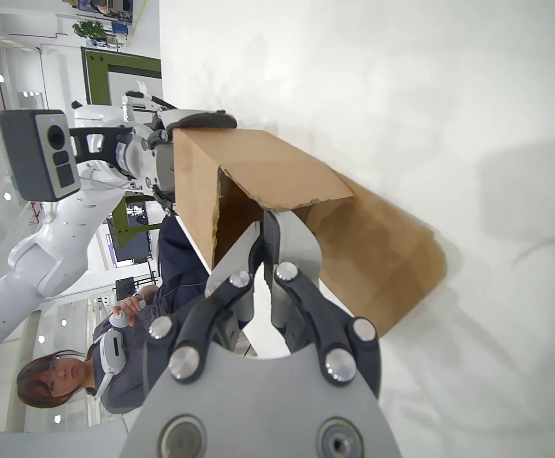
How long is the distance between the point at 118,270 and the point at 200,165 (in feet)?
22.386

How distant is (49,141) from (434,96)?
248 mm

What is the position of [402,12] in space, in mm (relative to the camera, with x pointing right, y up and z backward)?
(68, 105, -93)

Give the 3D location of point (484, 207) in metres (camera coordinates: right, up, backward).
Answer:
(0.096, 0.005, -0.082)

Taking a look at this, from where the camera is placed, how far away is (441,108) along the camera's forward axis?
0.090m

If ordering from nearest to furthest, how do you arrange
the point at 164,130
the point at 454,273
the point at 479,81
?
1. the point at 479,81
2. the point at 454,273
3. the point at 164,130

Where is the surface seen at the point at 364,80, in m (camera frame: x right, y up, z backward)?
(0.057, 0.083, -0.117)

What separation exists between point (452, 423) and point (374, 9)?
24.3 cm

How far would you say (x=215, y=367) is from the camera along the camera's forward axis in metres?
0.056

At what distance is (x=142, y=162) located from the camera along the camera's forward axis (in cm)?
20.9

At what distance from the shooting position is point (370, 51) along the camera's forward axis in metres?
0.110

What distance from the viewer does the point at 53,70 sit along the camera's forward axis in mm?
4295

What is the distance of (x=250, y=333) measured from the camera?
329 mm

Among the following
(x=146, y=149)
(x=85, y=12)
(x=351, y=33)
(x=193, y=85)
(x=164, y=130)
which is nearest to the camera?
(x=351, y=33)

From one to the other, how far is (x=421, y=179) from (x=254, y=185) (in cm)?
8.8

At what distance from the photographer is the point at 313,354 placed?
6.1 cm

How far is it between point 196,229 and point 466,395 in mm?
194

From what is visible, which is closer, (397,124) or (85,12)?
(397,124)

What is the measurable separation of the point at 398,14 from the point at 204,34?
0.286 metres

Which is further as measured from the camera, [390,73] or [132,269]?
[132,269]

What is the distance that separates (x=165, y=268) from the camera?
73.1cm

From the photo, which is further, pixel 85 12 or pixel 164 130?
pixel 85 12

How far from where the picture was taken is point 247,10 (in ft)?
0.628
